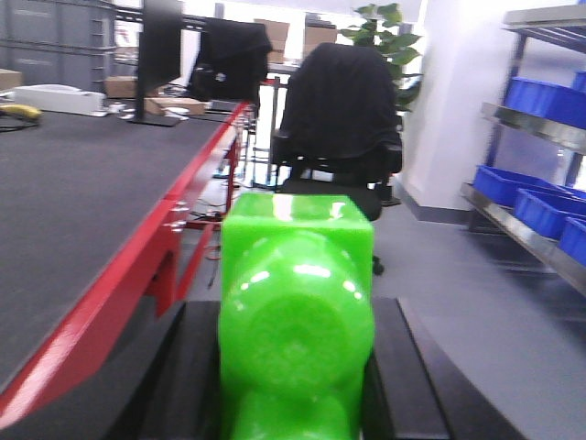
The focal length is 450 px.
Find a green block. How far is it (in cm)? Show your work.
Location: (296, 327)
Edges: (220, 316), (372, 316)
Apparent size = 372 - 220 = 152 px
Physical size ~ 2.9 cm
Depth = focal length * physical size / apparent size = 450 * 2.9 / 152 = 8.6 cm
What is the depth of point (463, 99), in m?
2.961
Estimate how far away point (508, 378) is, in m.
1.761
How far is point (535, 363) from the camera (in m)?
1.864
